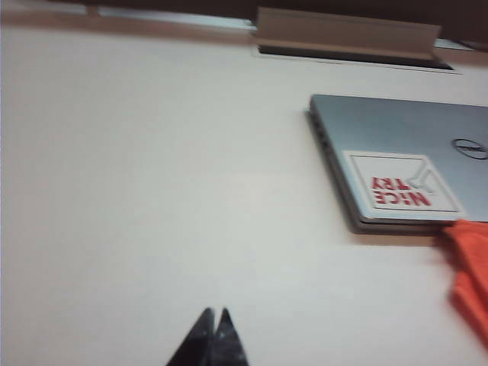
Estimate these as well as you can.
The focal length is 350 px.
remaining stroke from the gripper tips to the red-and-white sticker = 22.3cm
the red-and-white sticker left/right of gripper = right
